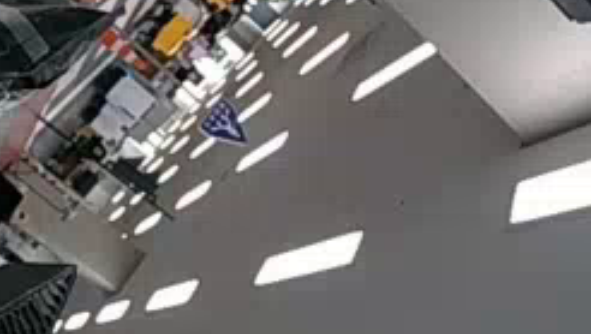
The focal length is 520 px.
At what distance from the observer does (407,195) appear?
3.422 metres

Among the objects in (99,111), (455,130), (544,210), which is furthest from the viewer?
(99,111)

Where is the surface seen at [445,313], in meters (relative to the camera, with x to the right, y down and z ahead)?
(0.682, 0.668, 2.470)

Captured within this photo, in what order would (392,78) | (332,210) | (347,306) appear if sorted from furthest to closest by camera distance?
1. (392,78)
2. (332,210)
3. (347,306)

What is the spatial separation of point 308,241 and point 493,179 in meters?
1.506

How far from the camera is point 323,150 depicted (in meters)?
4.946

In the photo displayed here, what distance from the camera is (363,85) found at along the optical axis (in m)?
5.376

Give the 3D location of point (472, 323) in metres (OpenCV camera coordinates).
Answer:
(0.751, 0.667, 2.320)

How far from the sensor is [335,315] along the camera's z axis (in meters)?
3.085

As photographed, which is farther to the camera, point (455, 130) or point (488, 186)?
point (455, 130)

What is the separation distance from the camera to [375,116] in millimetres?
4647

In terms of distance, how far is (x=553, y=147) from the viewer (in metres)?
2.728

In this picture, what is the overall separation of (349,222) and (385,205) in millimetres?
314

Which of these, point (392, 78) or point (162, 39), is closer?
point (392, 78)

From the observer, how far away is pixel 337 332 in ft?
9.724

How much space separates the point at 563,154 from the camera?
2.644 metres

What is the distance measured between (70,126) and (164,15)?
235.1 cm

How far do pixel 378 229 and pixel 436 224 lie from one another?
0.495 m

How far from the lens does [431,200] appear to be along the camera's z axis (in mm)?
3198

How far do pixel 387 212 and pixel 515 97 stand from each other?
3.677 ft

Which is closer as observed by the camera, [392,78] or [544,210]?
[544,210]

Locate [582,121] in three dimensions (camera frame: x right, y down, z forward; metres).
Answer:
(1.422, -0.231, 2.662)

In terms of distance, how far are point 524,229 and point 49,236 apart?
6660mm
